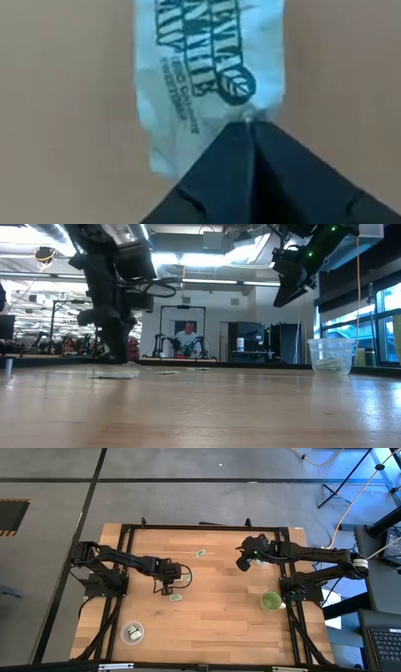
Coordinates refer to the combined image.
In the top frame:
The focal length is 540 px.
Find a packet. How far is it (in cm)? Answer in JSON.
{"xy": [207, 32], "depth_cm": 11.5}
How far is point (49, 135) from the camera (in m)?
0.133
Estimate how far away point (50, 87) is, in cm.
13.3
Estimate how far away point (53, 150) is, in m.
0.133
